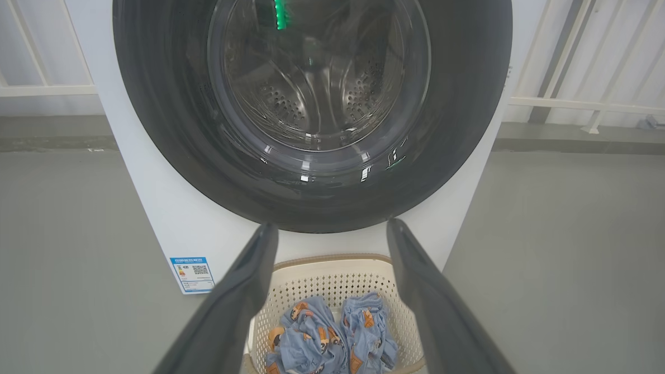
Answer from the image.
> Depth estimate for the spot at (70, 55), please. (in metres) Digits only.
0.99
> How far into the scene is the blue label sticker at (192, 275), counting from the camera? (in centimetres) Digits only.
56
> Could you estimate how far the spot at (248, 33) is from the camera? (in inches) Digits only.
14
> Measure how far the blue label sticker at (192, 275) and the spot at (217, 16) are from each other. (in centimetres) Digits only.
47
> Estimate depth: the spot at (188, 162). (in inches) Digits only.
15
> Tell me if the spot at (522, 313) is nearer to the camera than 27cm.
Nope.
